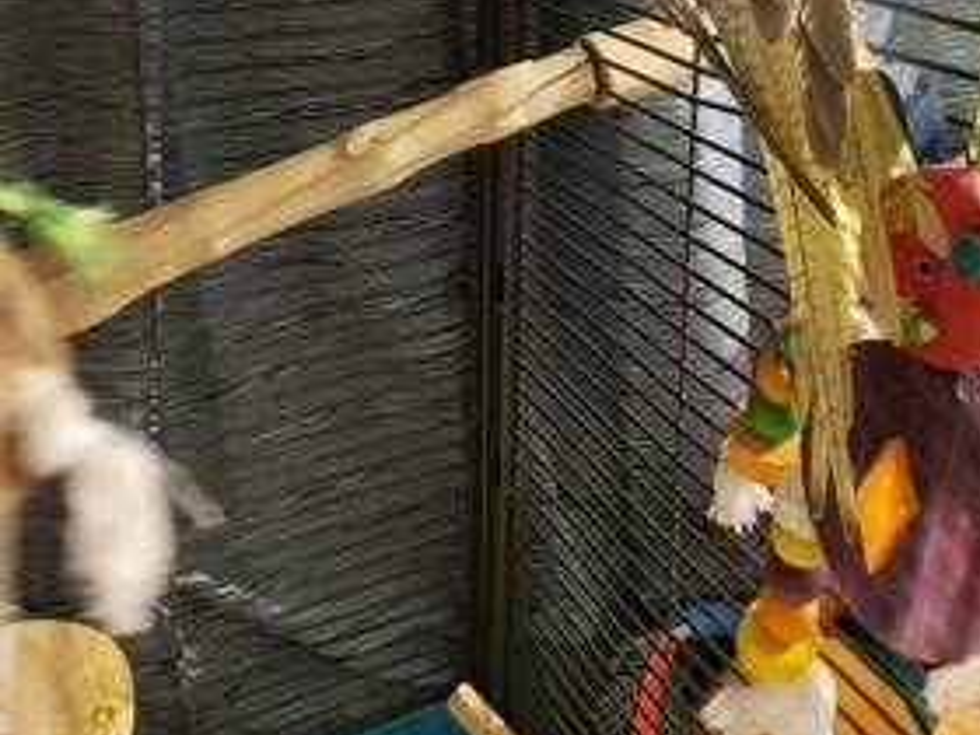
the purple wooden block at pixel [953, 519] depth from viewpoint:
44cm
